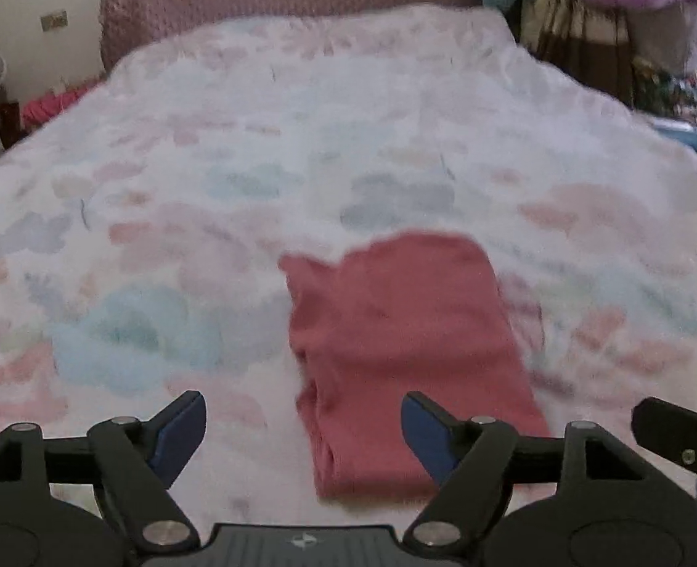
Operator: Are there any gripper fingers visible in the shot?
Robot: Yes, along the bottom edge.
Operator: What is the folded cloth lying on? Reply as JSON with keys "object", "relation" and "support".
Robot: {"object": "folded cloth", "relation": "on", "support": "bed"}
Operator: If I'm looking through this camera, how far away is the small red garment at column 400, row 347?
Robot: Approx. 0.36 m.
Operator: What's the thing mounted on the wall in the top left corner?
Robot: It's a small rectangular plate that looks like a wall switch or socket.
